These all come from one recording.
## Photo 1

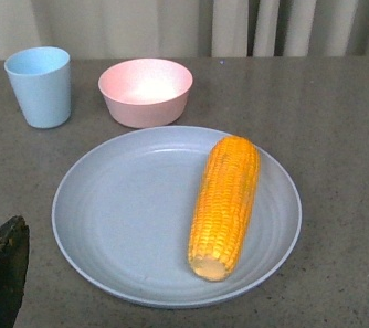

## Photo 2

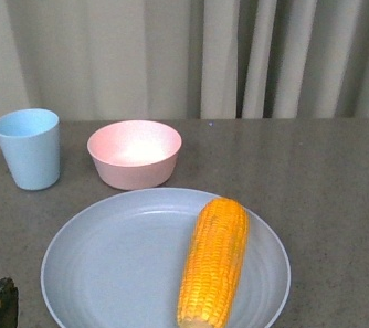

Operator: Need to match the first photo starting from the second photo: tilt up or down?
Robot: Down.
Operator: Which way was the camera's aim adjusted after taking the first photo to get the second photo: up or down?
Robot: Up.
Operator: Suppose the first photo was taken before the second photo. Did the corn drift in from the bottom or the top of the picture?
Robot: The top.
